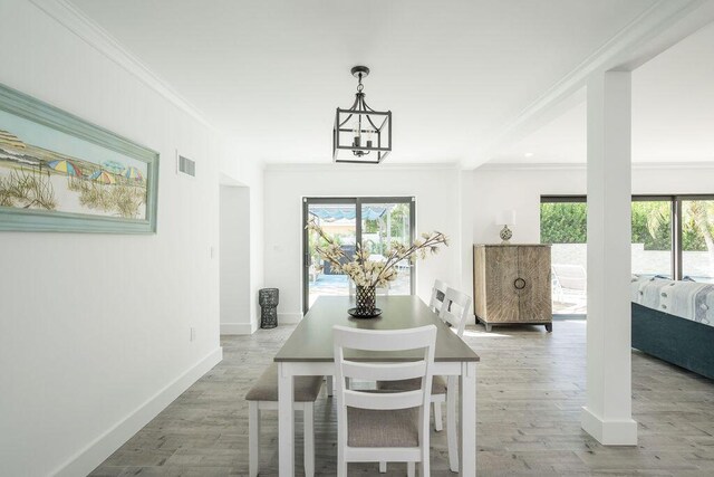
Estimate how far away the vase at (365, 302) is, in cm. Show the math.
Edge pixels: (364, 286), (364, 319)
Actual size: about 22.7 cm
Size in the image = 319 - 286 = 33 px
Focal length: about 370 px
Depth = focal length * actual size / size in the image = 370 * 22.7 / 33 = 254.5 cm
